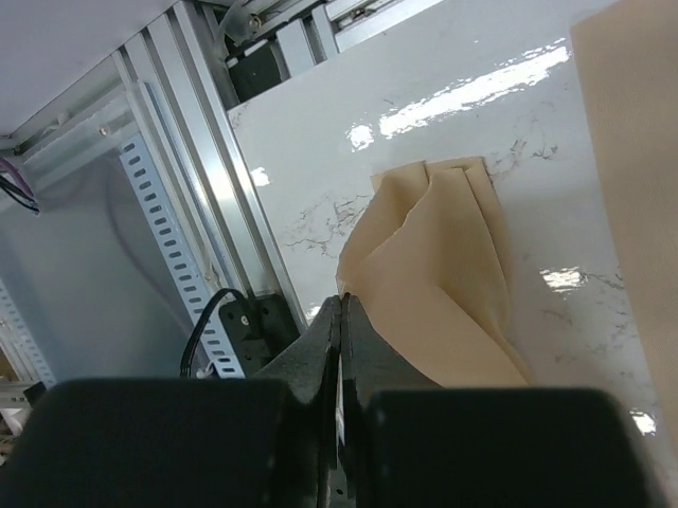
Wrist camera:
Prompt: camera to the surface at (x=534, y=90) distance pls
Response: Approximately 205 millimetres.

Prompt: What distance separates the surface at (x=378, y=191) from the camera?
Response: Approximately 246 millimetres.

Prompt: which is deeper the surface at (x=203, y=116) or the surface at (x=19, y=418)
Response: The surface at (x=19, y=418).

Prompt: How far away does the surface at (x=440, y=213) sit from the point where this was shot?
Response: Approximately 217 millimetres.

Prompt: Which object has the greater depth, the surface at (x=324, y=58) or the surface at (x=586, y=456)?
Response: The surface at (x=324, y=58).

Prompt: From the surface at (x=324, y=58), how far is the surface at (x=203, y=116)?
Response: Approximately 101 millimetres.

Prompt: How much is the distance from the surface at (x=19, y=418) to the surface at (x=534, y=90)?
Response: Approximately 773 millimetres.

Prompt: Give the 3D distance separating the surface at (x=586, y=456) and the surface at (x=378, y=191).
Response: Approximately 222 millimetres.

